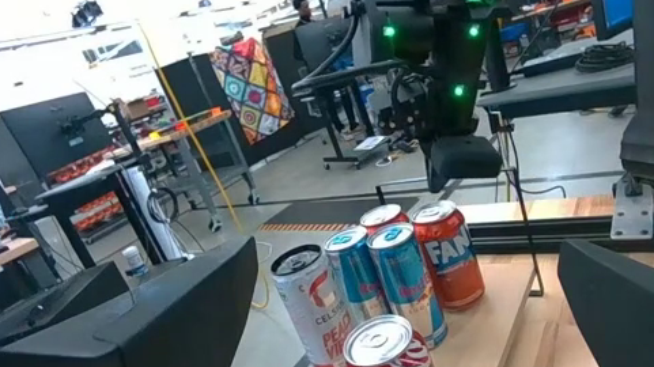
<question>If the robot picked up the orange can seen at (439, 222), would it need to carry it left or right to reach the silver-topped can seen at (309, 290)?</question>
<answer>left</answer>
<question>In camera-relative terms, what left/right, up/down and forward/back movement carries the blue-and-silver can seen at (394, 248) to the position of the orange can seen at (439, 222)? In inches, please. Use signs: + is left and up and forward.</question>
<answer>-2.1, 0.8, 2.1</answer>
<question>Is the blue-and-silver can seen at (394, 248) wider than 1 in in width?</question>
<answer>Yep</answer>
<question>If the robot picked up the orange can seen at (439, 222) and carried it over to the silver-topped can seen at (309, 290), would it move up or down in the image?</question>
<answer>down</answer>
